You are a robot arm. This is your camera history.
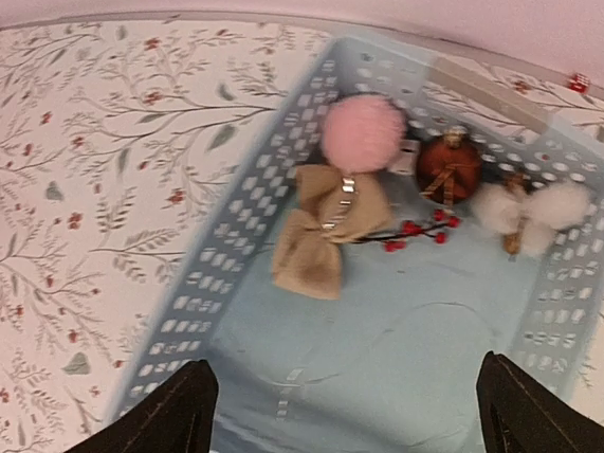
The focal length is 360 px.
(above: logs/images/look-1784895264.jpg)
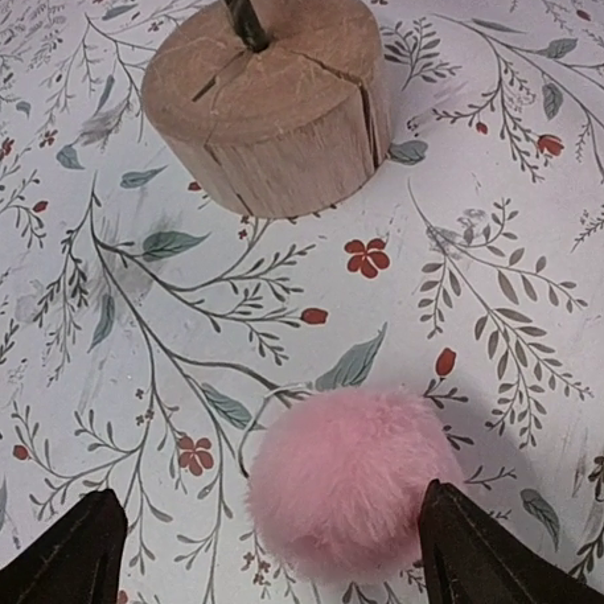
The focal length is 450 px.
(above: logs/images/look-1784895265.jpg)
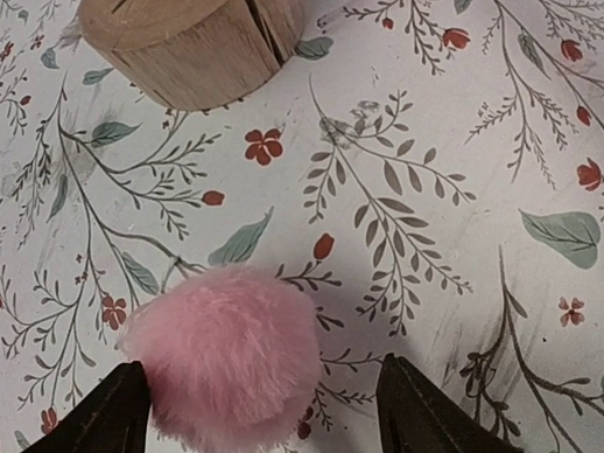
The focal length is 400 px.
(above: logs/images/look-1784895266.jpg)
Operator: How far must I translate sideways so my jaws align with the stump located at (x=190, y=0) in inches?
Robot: I need to move sideways to line up with the stump located at (x=190, y=0), and the move is 1.0 inches left.
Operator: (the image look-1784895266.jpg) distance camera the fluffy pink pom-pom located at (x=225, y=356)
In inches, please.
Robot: The distance between the lens and the fluffy pink pom-pom located at (x=225, y=356) is 3.7 inches.
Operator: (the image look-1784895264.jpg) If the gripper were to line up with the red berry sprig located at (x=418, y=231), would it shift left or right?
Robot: The red berry sprig located at (x=418, y=231) lies to the gripper's right.
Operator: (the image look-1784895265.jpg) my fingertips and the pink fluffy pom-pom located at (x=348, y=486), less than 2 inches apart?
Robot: yep
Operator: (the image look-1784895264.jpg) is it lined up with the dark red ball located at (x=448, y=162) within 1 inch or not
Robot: nope
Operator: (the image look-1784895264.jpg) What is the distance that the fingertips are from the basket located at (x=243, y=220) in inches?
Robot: From the end effector fingertips to the basket located at (x=243, y=220) it is 5.2 inches.
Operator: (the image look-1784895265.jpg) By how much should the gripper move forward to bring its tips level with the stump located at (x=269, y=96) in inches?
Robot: For the fingertips to be even with the stump located at (x=269, y=96), the arm must advance 3.5 inches.
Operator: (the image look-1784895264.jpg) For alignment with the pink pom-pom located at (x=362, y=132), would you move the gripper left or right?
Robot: The lateral correction needed for the pink pom-pom located at (x=362, y=132) is to the right.
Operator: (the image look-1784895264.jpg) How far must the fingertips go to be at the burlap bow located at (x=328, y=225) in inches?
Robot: Straight-line range from the fingertips to the burlap bow located at (x=328, y=225): 5.7 inches.
